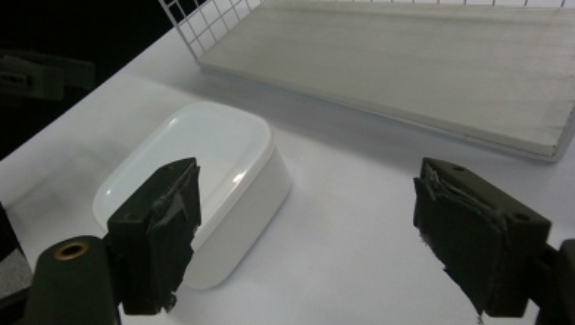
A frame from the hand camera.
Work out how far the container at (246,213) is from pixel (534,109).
21.2cm.
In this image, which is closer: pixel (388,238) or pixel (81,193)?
Pixel (388,238).
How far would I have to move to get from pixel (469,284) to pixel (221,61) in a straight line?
39.0cm.
